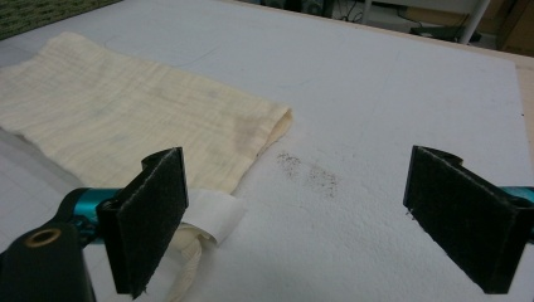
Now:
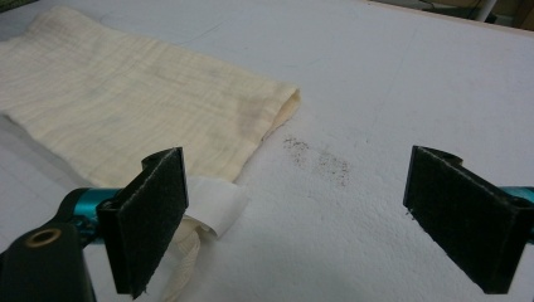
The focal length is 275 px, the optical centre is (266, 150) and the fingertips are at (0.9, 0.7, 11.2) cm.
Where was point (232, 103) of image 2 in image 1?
[229, 122]
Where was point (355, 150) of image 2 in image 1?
[343, 164]
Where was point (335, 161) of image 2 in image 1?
[324, 174]
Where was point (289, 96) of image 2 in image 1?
[282, 115]
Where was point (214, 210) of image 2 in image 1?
[214, 220]
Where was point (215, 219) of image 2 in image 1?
[215, 228]
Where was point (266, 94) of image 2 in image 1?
[261, 113]
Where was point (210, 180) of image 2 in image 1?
[210, 192]
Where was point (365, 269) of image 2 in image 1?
[352, 272]
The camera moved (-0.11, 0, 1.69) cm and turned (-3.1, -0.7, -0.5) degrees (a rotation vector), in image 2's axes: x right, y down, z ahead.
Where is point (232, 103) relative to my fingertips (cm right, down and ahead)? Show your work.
Same point in image 1: (229, 122)
Lens distortion: small
With the camera's turn undone = (229, 122) rotated by (3.1, 0.7, 0.5) degrees = (232, 107)
Disparity in y = 107 - 103 = 4 px, too small to triangulate
Depth ≈ 21.0 cm
Right of the camera = (x - centre x) · depth / focal length = (232 - 266) · 21.0 / 275 = -2.6 cm
Down from the camera = (y - centre y) · depth / focal length = (103 - 150) · 21.0 / 275 = -3.6 cm
Offset = (right, down, depth) - fingertips = (-2.6, -3.6, 21.0) - (0.9, 0.7, 11.2) = (-3.5, -4.3, 9.8) cm
Between the fingers? no
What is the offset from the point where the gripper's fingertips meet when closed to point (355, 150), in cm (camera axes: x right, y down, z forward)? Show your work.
Same point in image 1: (343, 164)
Lens distortion: small
With the camera's turn undone = (343, 164) rotated by (3.1, 0.7, 0.5) degrees = (346, 150)
Disparity in x = 346 - 355 = -9 px, too small to triangulate
Depth ≈ 18.7 cm
Right of the camera = (x - centre x) · depth / focal length = (355 - 266) · 18.7 / 275 = 6.1 cm
Down from the camera = (y - centre y) · depth / focal length = (150 - 150) · 18.7 / 275 = 0.0 cm
Offset = (right, down, depth) - fingertips = (6.1, 0.0, 18.7) - (0.9, 0.7, 11.2) = (5.2, -0.7, 7.5) cm
Between the fingers? no
